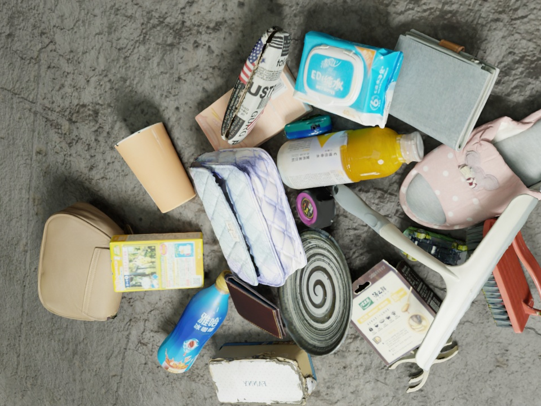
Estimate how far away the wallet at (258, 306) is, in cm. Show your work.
Edge pixels: (227, 286), (284, 332)
Actual size ≈ 11.1 cm
Size in the image = √((284 - 227)² + (332 - 286)²) = 73 px
Focal length ≈ 520 px
Distance from the camera = focal length × actual size / size in the image = 520 × 11.1 / 73 = 79.1 cm
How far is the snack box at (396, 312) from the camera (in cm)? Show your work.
Edge pixels: (361, 275), (420, 345)
Actual size ≈ 12.7 cm
Size in the image = √((420 - 361)² + (345 - 275)²) = 92 px
Distance from the camera = focal length × actual size / size in the image = 520 × 12.7 / 92 = 71.8 cm
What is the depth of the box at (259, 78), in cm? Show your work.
Edge pixels: (282, 30), (226, 142)
Actual size ≈ 16.1 cm
Size in the image = √((282 - 226)² + (142 - 30)²) = 125 px
Distance from the camera = focal length × actual size / size in the image = 520 × 16.1 / 125 = 67.0 cm
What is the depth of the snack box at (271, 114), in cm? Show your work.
Edge pixels: (205, 135), (294, 79)
Actual size ≈ 14.9 cm
Size in the image = √((294 - 205)² + (135 - 79)²) = 105 px
Distance from the camera = focal length × actual size / size in the image = 520 × 14.9 / 105 = 73.8 cm
